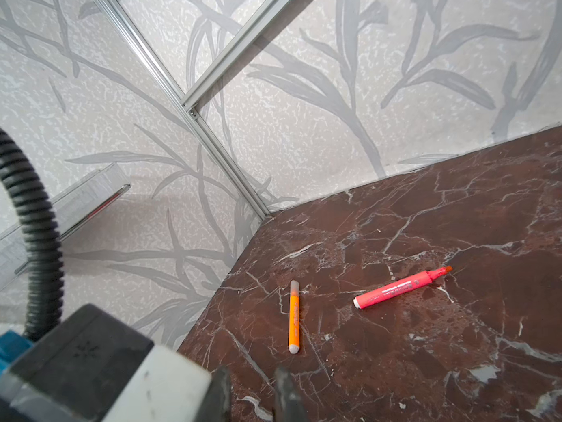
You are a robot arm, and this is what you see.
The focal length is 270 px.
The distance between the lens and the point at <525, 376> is 252 mm.
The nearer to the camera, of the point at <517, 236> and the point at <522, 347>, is the point at <522, 347>.
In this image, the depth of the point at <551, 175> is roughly 393 mm.
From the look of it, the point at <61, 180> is 540 mm from the camera.
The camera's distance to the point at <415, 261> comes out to 406 mm.
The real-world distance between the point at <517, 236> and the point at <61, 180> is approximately 773 mm.
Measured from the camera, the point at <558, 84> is 458 mm away.
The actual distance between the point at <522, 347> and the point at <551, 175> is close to 234 mm.
